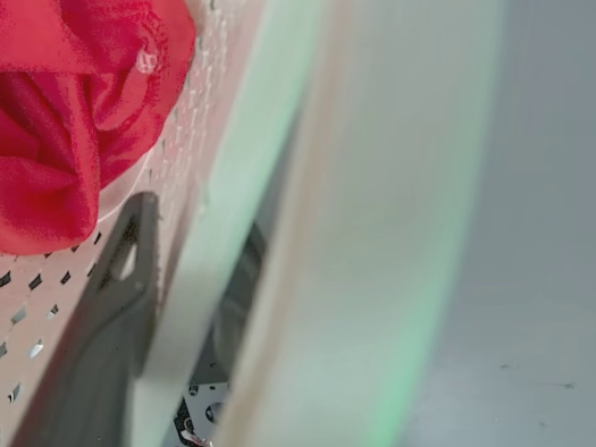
> What's the z-distance of point (559, 220) from the camera?
A: 312 millimetres
B: 547 millimetres
C: 102 millimetres
D: 178 millimetres
B
> Which sits closer to the camera, point (512, 261) or point (577, 33), in this frame?
A: point (577, 33)
B: point (512, 261)
A
> Is point (563, 11) nearer to the camera than point (498, 230), or the other way round?
A: point (563, 11)
B: point (498, 230)
A
> How far does the camera sit from point (529, 23)?
A: 453 millimetres
B: 98 millimetres
C: 974 millimetres
D: 210 millimetres
A
